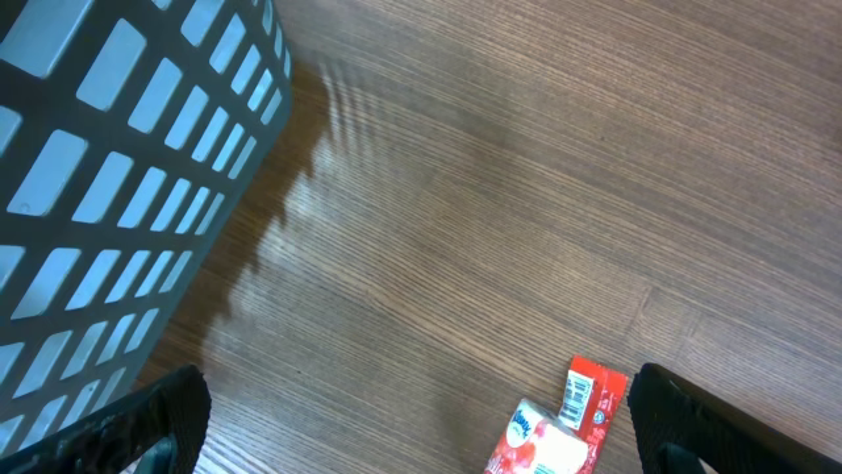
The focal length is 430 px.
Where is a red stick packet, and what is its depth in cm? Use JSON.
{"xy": [595, 390], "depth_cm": 27.0}
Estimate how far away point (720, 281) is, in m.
0.28
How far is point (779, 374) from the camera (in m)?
0.28
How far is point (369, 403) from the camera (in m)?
0.28
